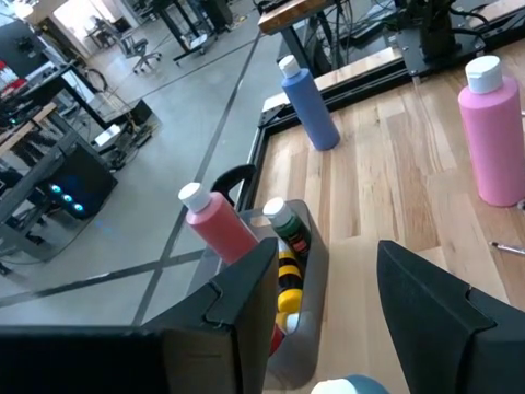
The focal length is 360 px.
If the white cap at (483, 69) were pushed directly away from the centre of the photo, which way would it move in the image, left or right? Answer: Right.
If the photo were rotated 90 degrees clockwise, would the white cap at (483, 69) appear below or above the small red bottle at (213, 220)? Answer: Below.
